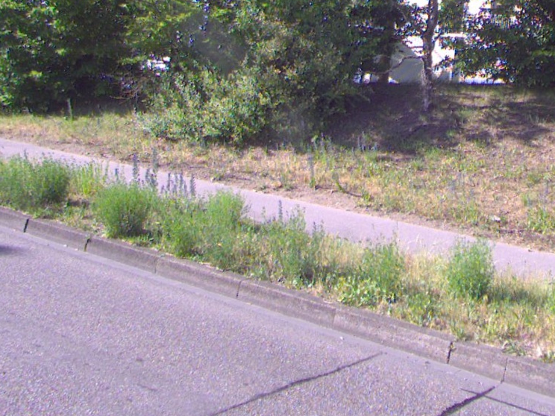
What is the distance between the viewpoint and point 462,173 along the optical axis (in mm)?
11629

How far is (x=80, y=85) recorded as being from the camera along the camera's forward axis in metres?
19.2

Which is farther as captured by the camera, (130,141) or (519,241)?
(130,141)

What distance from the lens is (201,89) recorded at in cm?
1524

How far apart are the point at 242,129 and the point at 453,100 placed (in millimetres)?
4308

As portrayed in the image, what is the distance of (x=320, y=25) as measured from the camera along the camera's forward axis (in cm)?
1444

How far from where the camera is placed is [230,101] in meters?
13.7

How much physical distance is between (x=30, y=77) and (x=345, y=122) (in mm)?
7391

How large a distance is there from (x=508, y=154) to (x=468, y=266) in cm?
632

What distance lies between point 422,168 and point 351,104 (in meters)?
2.97

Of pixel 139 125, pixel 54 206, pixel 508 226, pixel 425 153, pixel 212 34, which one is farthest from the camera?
pixel 139 125

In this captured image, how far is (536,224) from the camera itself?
9571mm

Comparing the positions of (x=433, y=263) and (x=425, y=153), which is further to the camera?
(x=425, y=153)

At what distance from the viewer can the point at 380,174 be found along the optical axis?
11.9 meters

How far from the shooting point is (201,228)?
7.16 meters

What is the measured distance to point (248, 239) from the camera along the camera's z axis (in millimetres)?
7351

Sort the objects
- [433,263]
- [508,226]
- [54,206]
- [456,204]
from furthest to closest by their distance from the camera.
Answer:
[456,204]
[508,226]
[54,206]
[433,263]

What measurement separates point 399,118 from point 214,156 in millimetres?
3565

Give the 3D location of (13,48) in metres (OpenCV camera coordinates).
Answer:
(-5.90, -3.49, 17.32)

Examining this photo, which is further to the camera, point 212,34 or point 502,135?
point 212,34

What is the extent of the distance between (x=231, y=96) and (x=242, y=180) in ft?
6.32

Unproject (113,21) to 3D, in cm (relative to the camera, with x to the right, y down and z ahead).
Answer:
(-374, -415, 1728)

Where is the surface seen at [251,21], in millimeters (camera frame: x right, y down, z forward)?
(-504, -3590, 14721)
